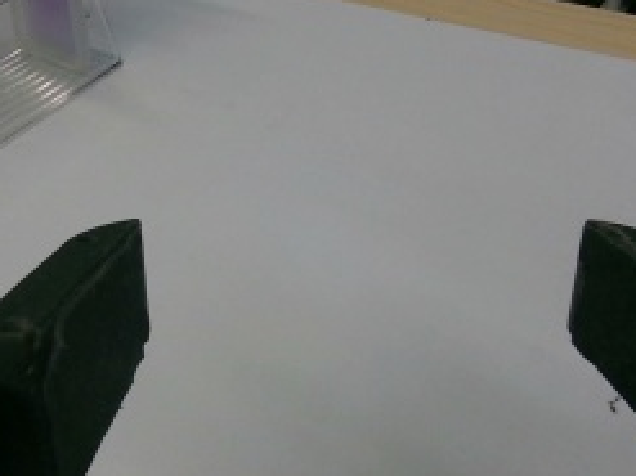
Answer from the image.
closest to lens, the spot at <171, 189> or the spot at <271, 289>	The spot at <271, 289>
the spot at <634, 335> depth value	83mm
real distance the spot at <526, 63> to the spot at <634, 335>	280mm
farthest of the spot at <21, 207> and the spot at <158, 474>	The spot at <21, 207>
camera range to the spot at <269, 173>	286mm
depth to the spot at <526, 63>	326mm
